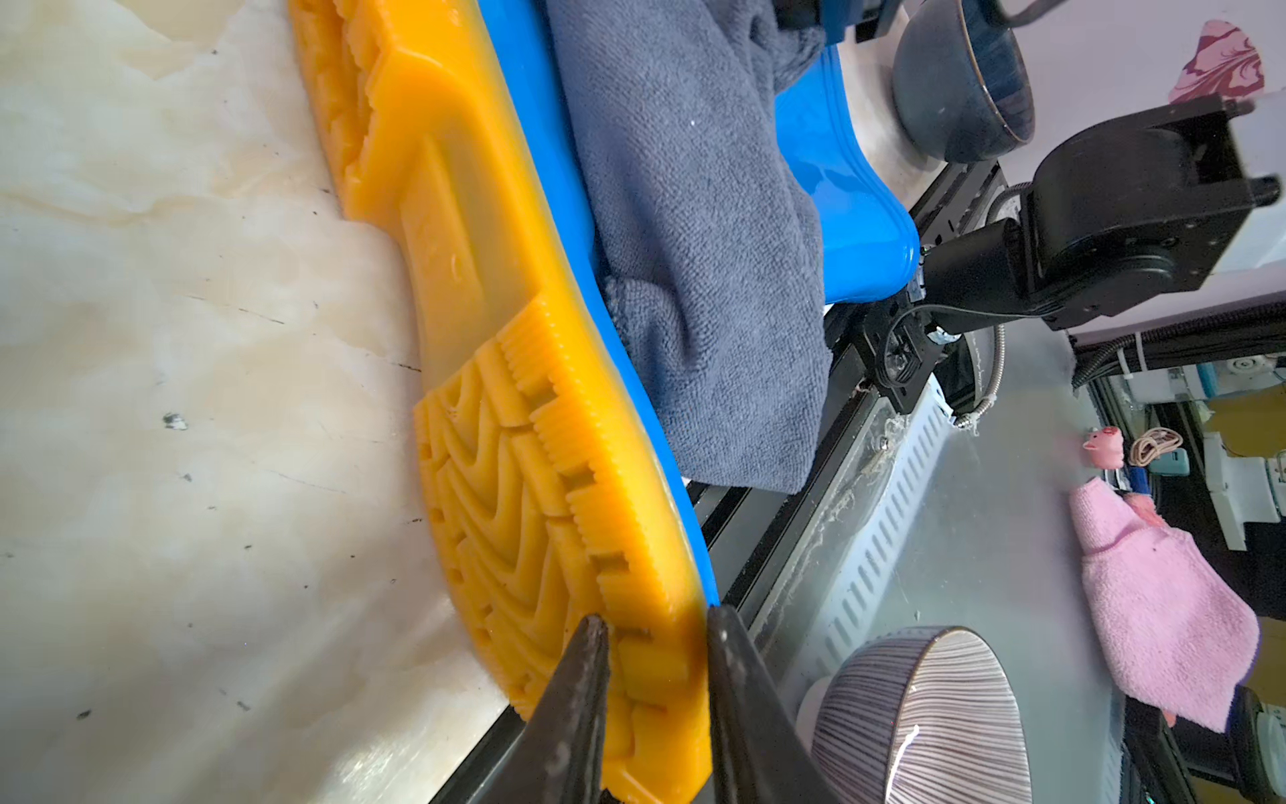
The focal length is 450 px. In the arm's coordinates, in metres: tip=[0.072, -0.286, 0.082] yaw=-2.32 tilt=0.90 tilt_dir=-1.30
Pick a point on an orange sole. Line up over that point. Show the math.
Orange sole: pixel (501, 348)
Spot straight below the gripper: (647, 640)
Offset right in the picture ~ -0.035 m
Offset up in the picture ~ 0.056 m
Picture right, in the arm's axes = (cos(yaw), sin(yaw)) = (cos(-2.32), sin(-2.32)) = (-0.681, -0.732)
Picture up, in the arm's axes = (-sin(yaw), cos(yaw)) = (0.732, -0.681)
Move = offset right * picture right + offset up * picture up = -0.035 * (-0.681, -0.732) + 0.056 * (0.732, -0.681) = (0.065, -0.013) m
New position = tip + move = (0.072, -0.286) + (0.065, -0.013) = (0.137, -0.299) m
Length of the move = sqrt(0.065**2 + (-0.013)**2) = 0.066 m
Lined up already (within 0.02 m)? 0.066 >= 0.02, so no
